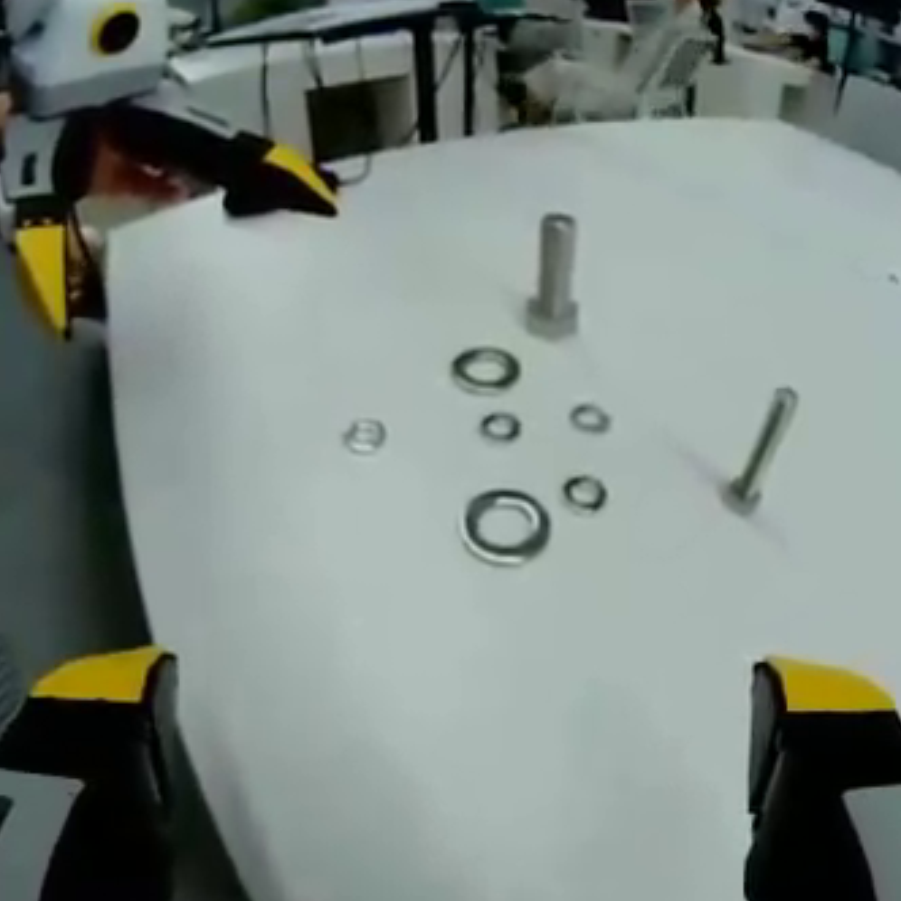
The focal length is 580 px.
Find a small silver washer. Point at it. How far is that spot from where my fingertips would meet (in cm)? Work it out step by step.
Where the fingertips would meet: at (455, 679), depth ≈ 12.5 cm
Small silver washer: at (492, 500), depth ≈ 23.3 cm
Forward = object depth - fingertip depth = 23.3 - 12.5 = 10.8 cm
Right of the fingertips ≈ 1.8 cm
Down from the fingertips ≈ -2.7 cm
Straight-line distance = √(forward² + right² + down²) = √(10.8² + 1.8² + (-2.7)²) = 11.3 cm
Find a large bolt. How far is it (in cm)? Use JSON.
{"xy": [554, 316], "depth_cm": 31.1}
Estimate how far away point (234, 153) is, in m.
0.261
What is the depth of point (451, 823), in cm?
14.0
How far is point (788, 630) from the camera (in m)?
0.176
